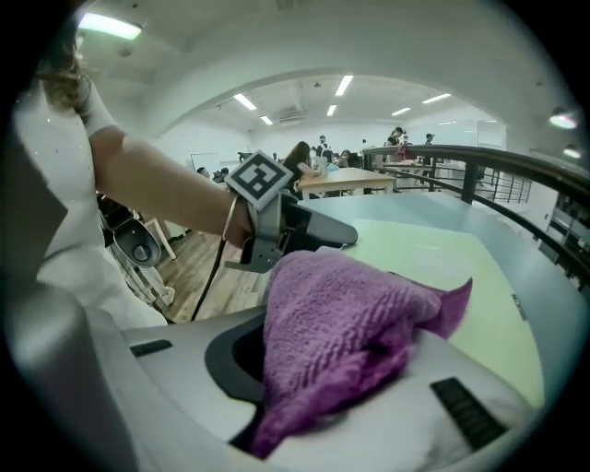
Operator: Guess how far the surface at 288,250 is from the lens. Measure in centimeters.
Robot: about 23.4 centimeters
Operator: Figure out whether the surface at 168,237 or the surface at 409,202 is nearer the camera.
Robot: the surface at 409,202
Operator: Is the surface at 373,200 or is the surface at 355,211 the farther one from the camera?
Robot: the surface at 373,200
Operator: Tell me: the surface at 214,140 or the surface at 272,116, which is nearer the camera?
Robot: the surface at 214,140
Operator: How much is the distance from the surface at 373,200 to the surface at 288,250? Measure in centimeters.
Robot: about 47.3 centimeters
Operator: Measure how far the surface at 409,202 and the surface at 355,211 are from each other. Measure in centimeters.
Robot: about 25.5 centimeters
